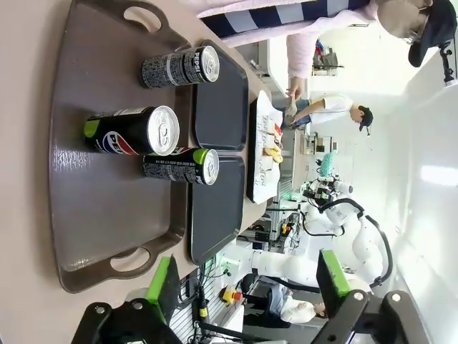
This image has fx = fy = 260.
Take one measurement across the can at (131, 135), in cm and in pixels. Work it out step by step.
Actual size ~ 5.1 cm
Edge pixels: (131, 110), (131, 154)
Apparent size = 154 - 110 = 44 px
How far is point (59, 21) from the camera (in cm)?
24.2
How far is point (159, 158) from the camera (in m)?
0.400
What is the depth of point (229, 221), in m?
0.776
